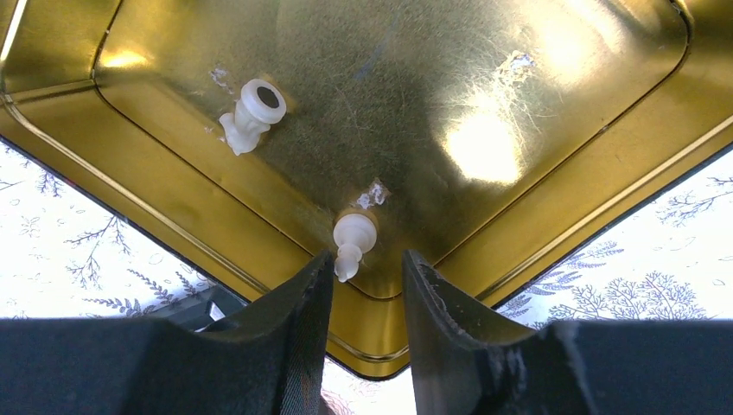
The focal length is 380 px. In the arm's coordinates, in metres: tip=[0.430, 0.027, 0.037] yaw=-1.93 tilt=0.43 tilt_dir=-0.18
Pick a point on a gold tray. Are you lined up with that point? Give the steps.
Gold tray: pixel (523, 110)
Spot straight below the gripper: (371, 236)
Gap right in the picture ≈ 0.058 m
Gap up in the picture ≈ 0.053 m
Picture right, in the arm's axes = (cos(yaw), sin(yaw)) = (cos(-1.93), sin(-1.93)) = (-0.352, -0.936)
Picture up, in the arm's axes = (-sin(yaw), cos(yaw)) = (0.936, -0.352)
Move = gap right · picture right + gap up · picture up = 0.058 · (-0.352, -0.936) + 0.053 · (0.936, -0.352) = (0.029, -0.073) m
Goal = tip + move = (0.430, 0.027) + (0.029, -0.073) = (0.459, -0.046) m
Distance to move = √(0.029² + (-0.073)²) = 0.079 m
Lined up (within 0.02 m)? 0.079 ≥ 0.02, so no
